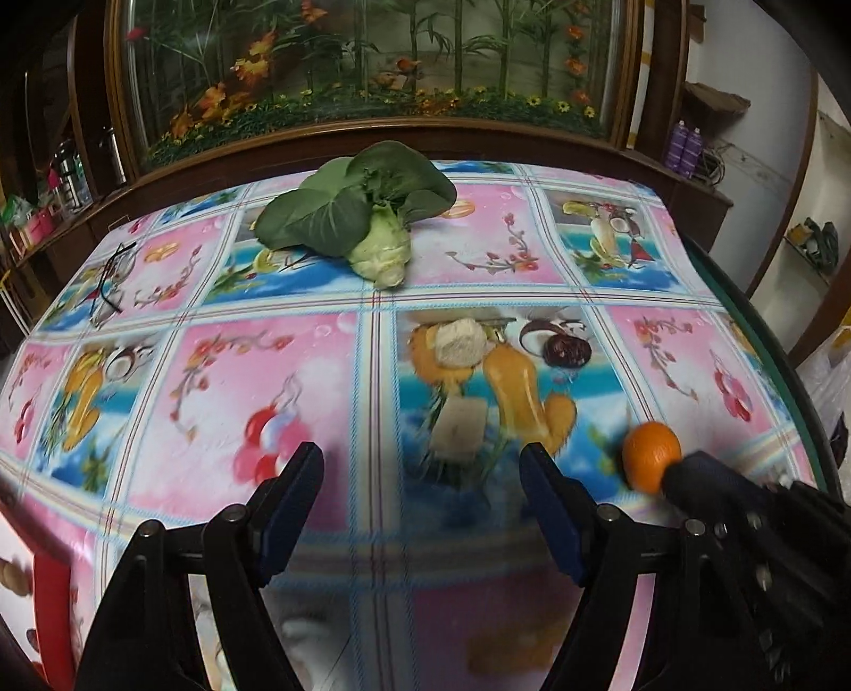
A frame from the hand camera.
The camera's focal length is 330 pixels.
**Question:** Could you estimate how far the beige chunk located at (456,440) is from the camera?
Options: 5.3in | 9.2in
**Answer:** 5.3in

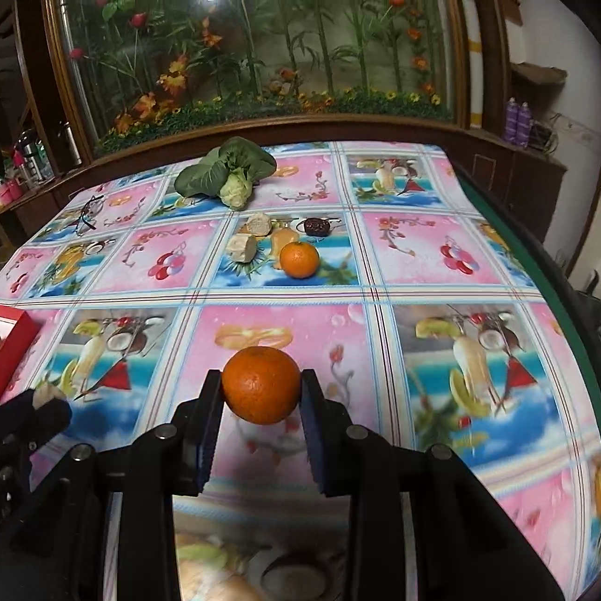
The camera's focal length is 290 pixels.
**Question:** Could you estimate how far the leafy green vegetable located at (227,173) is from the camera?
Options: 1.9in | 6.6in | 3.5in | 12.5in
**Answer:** 12.5in

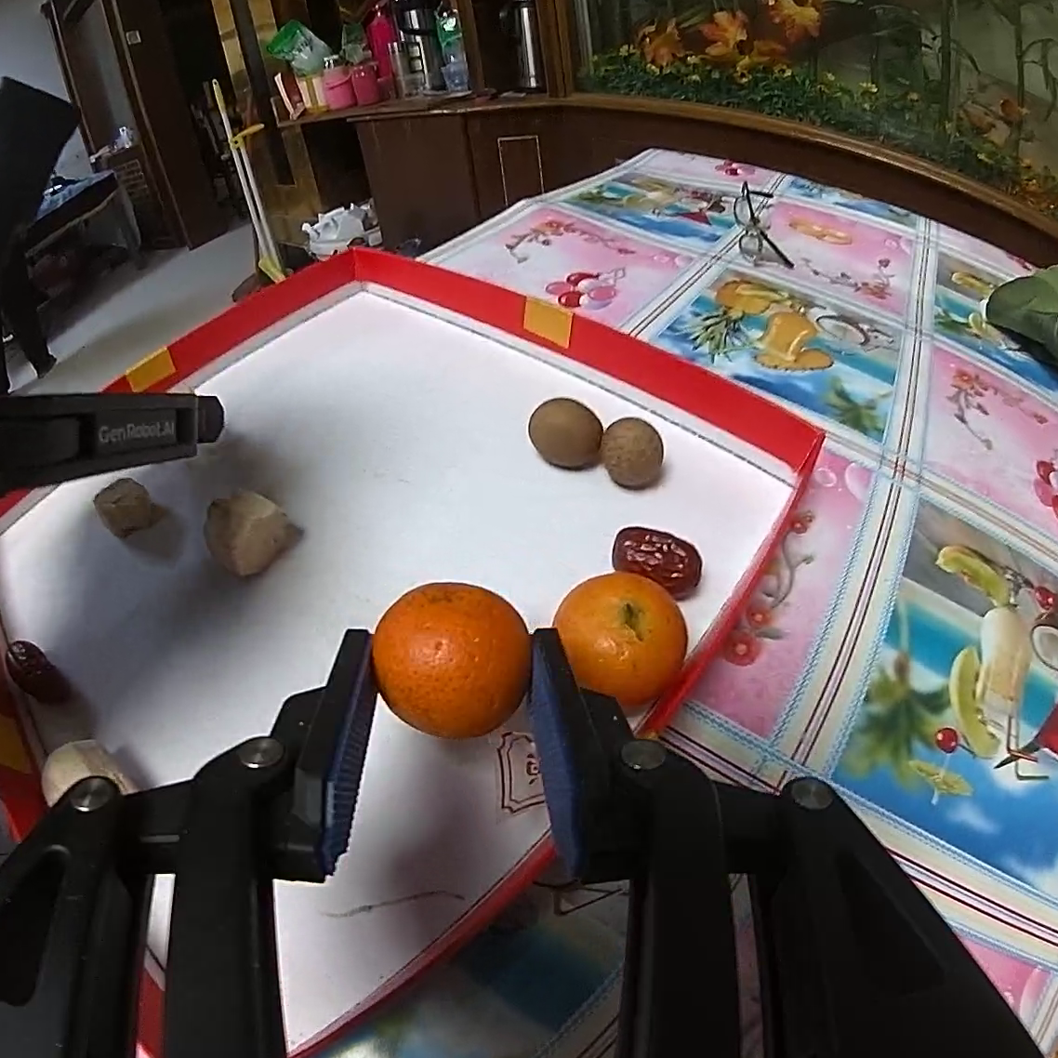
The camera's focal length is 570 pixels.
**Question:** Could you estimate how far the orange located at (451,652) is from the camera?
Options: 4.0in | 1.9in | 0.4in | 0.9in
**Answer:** 4.0in

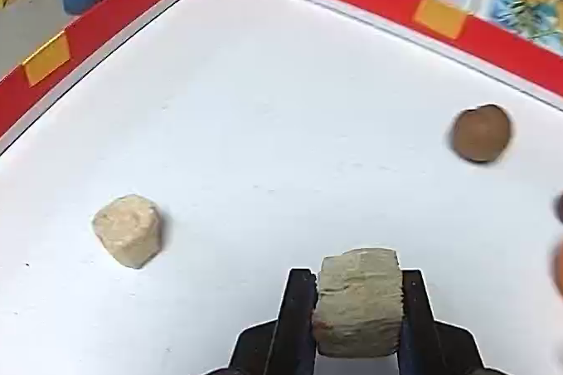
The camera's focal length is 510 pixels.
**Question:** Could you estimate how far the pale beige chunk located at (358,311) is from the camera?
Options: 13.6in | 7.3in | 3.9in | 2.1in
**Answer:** 3.9in

